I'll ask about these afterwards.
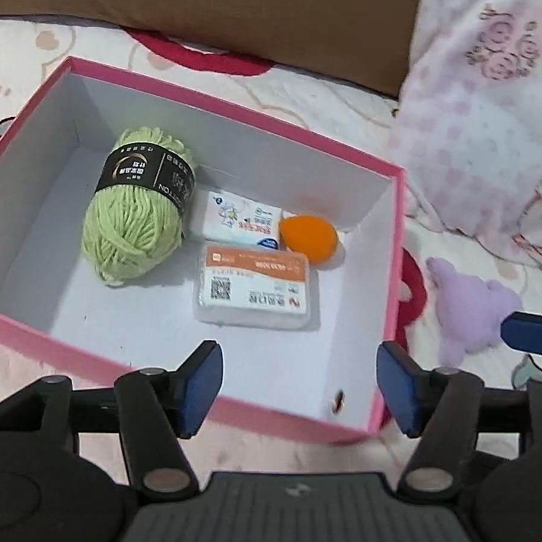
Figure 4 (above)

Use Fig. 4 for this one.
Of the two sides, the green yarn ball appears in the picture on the left.
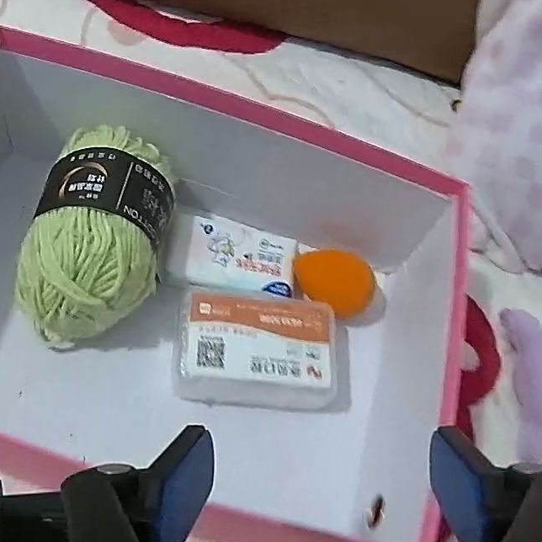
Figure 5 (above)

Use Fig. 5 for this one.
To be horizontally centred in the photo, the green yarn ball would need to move right.
